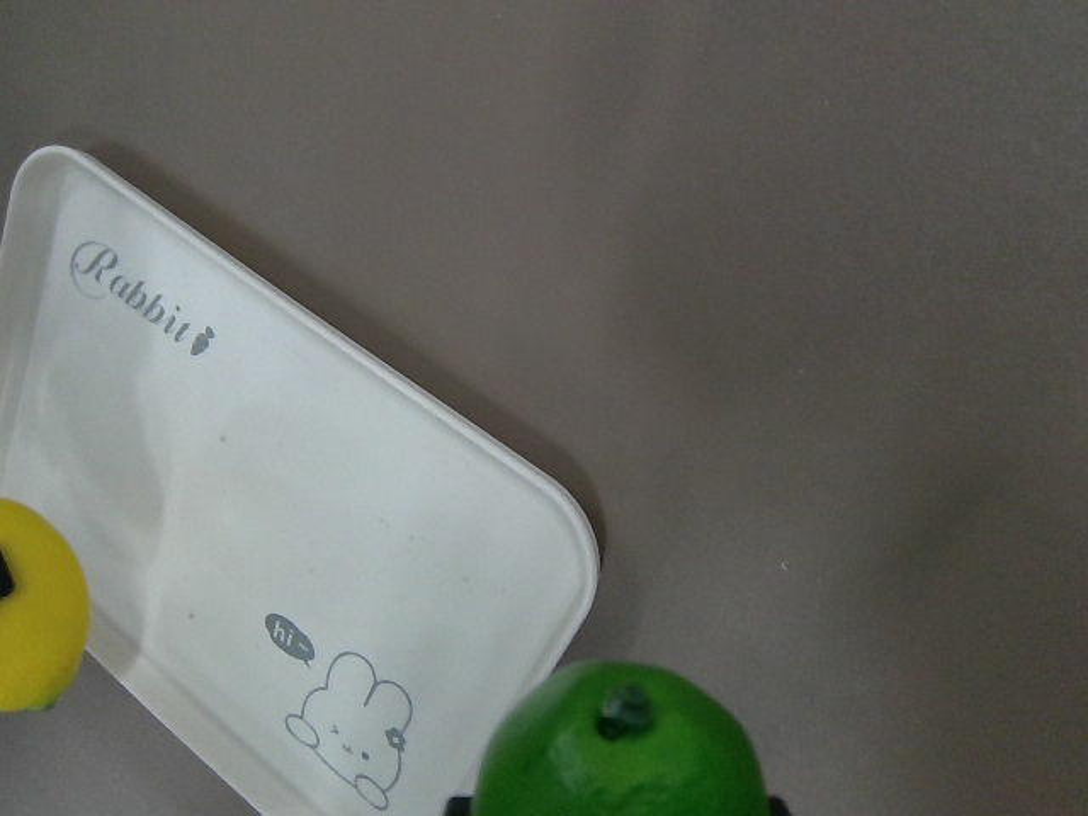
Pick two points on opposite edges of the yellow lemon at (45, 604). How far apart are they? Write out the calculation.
Actual span ≈ 7.7 cm
Endpoints: (45, 519), (45, 708)
Span in pixels = 708 - 519 = 189 px
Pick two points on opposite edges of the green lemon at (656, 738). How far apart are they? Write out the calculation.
Actual span ≈ 4.4 cm
Endpoints: (493, 738), (747, 738)
Span in pixels = 747 - 493 = 254 px
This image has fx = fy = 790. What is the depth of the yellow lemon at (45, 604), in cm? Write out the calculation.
Depth = focal length · actual span / span in pixels = 790 · 7.7 / 189 = 32.2 cm
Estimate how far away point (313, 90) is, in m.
0.286
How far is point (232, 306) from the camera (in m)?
0.319
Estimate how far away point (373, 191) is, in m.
0.283
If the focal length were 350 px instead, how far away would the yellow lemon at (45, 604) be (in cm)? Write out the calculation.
Depth = focal length · actual span / span in pixels = 350 · 7.7 / 189 = 14.3 cm
